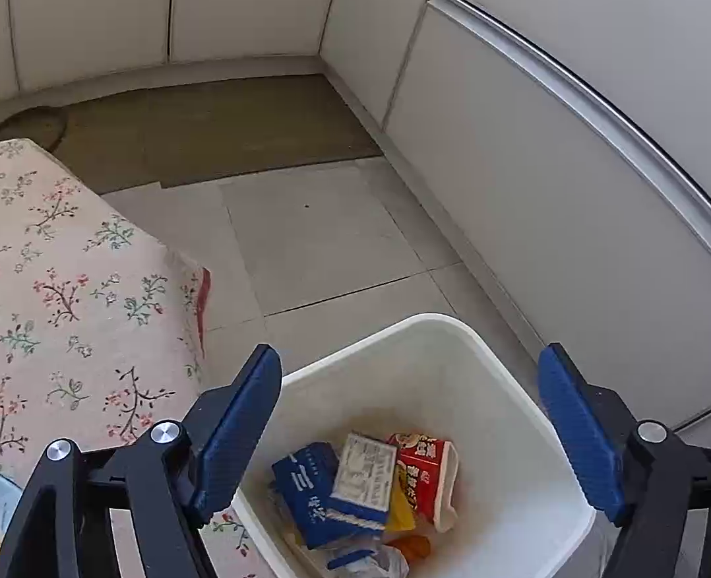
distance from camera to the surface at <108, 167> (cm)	69
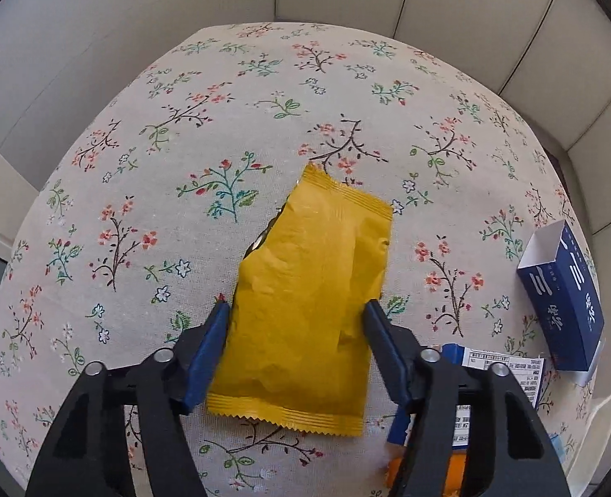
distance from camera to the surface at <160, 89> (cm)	18
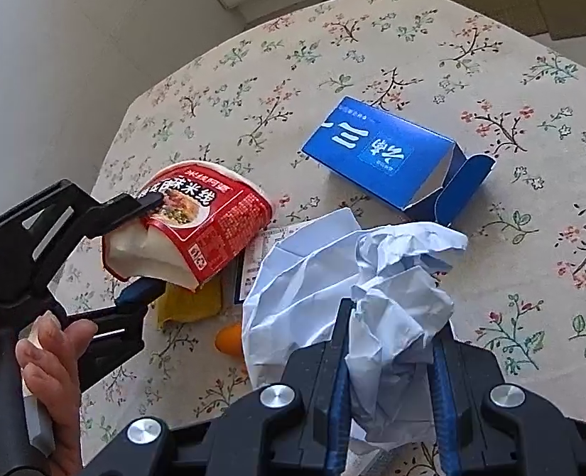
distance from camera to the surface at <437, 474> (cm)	21
